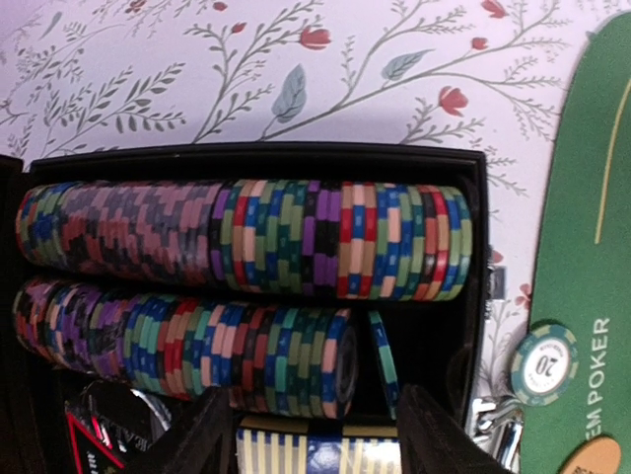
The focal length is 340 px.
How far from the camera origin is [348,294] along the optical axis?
103 mm

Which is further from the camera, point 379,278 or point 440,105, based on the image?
point 440,105

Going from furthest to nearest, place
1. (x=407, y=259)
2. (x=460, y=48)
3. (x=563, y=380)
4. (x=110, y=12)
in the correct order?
(x=110, y=12)
(x=460, y=48)
(x=563, y=380)
(x=407, y=259)

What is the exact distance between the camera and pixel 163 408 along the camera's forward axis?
12.7 centimetres

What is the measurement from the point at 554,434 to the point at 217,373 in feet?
0.542

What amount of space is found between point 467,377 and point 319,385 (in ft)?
0.163

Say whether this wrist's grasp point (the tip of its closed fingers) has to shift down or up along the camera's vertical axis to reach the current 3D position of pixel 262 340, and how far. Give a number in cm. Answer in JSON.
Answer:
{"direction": "up", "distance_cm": 1.9}

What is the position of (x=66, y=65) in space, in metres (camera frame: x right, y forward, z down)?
(-0.166, 0.166, -0.113)

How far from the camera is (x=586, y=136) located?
5.09 inches

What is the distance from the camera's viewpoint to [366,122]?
0.468ft

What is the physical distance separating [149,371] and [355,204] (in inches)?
3.44

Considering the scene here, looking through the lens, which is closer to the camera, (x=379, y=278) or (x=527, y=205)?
(x=379, y=278)

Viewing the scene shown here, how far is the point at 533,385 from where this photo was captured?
0.394 feet

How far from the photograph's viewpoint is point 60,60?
0.549 feet

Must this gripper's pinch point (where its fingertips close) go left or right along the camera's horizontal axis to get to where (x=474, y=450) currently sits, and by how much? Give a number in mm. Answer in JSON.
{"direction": "right", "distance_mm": 35}

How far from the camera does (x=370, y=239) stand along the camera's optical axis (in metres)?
0.094

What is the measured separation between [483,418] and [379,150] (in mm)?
107

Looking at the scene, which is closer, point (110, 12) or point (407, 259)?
point (407, 259)

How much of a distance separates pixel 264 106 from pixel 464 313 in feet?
0.396

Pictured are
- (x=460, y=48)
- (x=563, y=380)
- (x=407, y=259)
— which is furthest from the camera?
(x=460, y=48)

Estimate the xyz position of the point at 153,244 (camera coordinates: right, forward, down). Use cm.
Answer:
(-5.2, 10.1, 0.4)

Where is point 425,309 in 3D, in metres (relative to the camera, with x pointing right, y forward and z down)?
(0.041, 0.116, 0.028)

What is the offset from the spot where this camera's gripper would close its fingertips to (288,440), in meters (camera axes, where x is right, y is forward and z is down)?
(-0.009, 0.012, 0.023)

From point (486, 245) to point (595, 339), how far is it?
10.0 cm

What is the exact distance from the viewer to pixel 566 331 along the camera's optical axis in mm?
121

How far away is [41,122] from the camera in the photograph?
0.164 metres

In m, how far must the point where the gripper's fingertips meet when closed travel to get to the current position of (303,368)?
0.012
